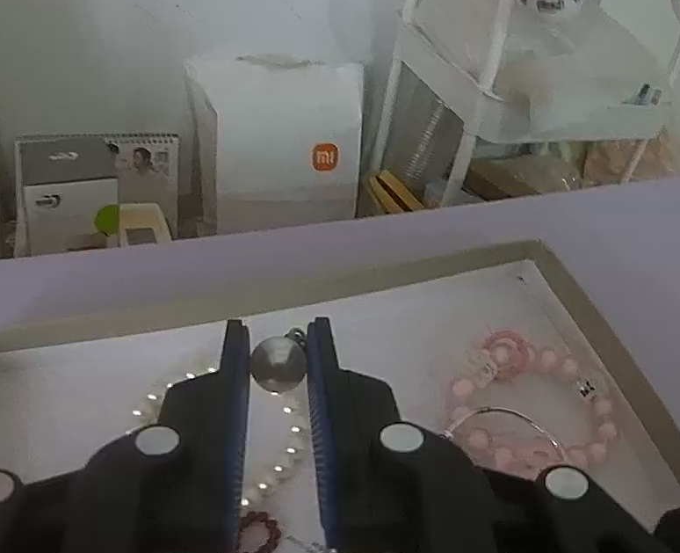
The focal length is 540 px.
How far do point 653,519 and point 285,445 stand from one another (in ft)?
0.574

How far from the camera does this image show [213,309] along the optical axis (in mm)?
230

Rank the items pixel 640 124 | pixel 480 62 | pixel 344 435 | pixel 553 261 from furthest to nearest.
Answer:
1. pixel 640 124
2. pixel 480 62
3. pixel 553 261
4. pixel 344 435

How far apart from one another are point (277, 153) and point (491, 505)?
2.289 ft

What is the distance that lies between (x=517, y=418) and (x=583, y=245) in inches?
6.07

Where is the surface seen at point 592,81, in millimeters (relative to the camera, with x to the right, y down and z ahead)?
(270, -193, 496)

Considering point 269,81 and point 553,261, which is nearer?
point 553,261

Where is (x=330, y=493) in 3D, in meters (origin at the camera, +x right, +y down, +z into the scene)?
(-0.001, 0.033, 0.077)

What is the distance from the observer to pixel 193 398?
9.3cm

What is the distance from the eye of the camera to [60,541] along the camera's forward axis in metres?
0.067

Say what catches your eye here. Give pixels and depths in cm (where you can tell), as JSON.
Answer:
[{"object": "silver ball pendant", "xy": [278, 366], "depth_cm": 12.7}, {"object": "white box", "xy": [281, 150], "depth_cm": 73.1}, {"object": "pearl bracelet", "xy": [289, 454]}]

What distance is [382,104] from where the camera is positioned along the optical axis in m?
0.799

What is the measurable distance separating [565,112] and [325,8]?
15.01 inches

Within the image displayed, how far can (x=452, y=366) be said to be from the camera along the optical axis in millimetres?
246

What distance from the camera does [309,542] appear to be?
18.5cm

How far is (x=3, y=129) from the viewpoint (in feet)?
2.108

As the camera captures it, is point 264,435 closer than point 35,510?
No

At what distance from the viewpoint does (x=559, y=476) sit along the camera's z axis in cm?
7.5
